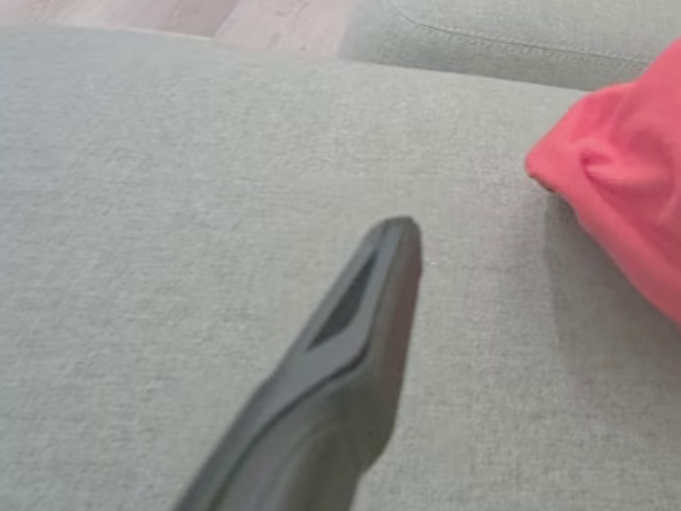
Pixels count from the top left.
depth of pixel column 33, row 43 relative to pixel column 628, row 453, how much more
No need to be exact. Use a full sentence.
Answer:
Seen from the camera, pixel column 33, row 43 lies further off than pixel column 628, row 453 by about 24 cm.
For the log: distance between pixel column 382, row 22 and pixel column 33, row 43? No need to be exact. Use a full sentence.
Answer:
The 3D distance between pixel column 382, row 22 and pixel column 33, row 43 comes to 28 cm.
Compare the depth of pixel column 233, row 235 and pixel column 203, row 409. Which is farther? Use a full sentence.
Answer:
Checking pixel column 233, row 235 against pixel column 203, row 409, the farther from the camera turns out to be pixel column 233, row 235.
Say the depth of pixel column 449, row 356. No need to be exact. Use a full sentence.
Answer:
In camera coordinates, pixel column 449, row 356 has a depth of 27 cm.
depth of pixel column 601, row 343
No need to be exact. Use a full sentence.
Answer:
The distance between the camera and pixel column 601, row 343 comes out to 27 cm.
